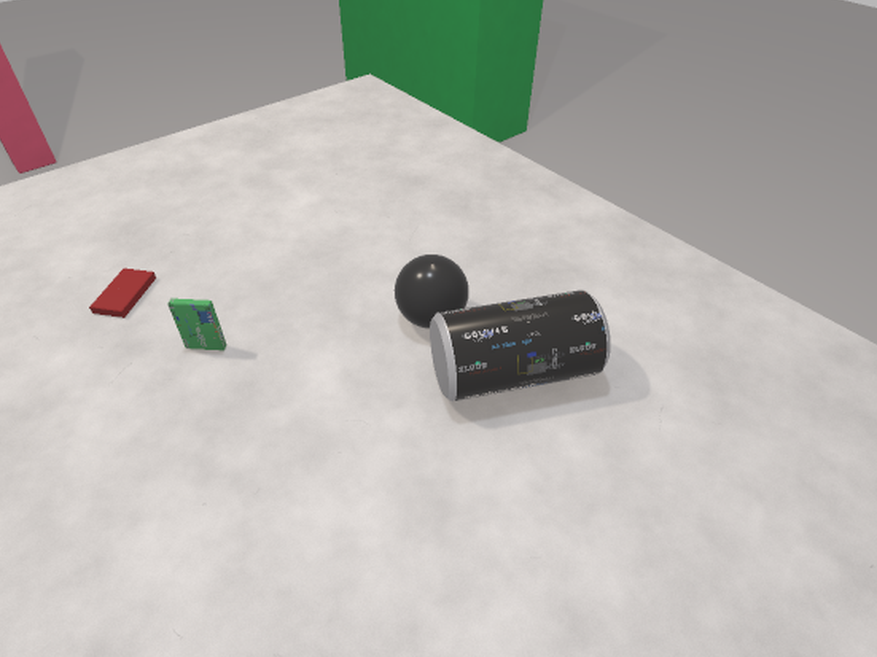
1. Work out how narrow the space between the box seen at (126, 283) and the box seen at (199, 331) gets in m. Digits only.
0.070
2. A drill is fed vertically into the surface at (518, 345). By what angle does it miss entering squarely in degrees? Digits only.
43
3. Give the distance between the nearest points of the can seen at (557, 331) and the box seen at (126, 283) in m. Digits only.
0.268
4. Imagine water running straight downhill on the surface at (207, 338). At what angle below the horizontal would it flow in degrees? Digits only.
90
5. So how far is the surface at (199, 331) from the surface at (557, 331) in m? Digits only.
0.278
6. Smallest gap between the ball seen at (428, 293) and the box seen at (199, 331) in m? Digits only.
0.141
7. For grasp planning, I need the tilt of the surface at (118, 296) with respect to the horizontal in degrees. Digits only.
1
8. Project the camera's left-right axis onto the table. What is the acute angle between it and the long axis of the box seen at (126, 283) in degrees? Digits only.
80
